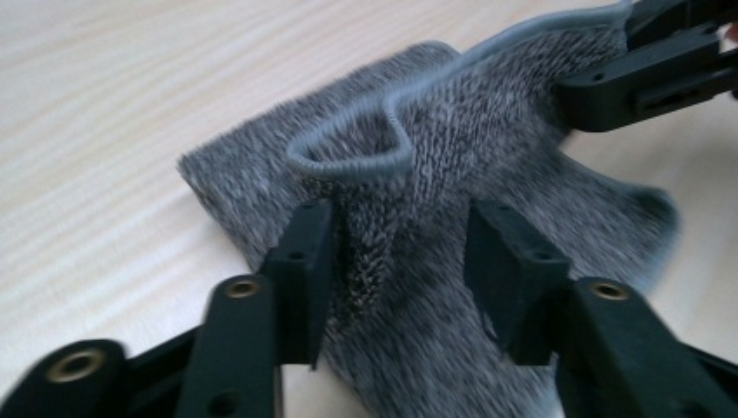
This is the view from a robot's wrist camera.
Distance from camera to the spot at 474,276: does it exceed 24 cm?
No
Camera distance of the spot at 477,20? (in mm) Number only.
250
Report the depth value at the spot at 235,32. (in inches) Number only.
8.9
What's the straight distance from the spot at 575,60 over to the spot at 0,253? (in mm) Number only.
217
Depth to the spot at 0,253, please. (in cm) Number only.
14.1
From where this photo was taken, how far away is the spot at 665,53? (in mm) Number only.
109
